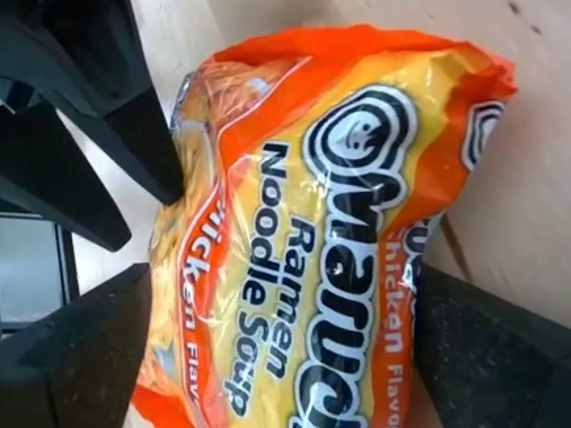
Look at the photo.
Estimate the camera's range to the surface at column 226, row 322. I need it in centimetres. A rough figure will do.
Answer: Close to 10 centimetres.
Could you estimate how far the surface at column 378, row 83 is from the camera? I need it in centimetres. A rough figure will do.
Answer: Roughly 8 centimetres.
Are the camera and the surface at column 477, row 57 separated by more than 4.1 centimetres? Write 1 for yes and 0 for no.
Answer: 1
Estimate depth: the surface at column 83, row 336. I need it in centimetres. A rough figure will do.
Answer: It's about 6 centimetres away.
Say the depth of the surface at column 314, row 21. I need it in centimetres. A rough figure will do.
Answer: Approximately 12 centimetres.
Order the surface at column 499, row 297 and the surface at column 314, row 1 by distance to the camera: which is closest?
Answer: The surface at column 499, row 297 is in front.
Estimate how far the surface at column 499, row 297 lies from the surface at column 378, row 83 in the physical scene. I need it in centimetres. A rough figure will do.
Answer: Just about 5 centimetres.
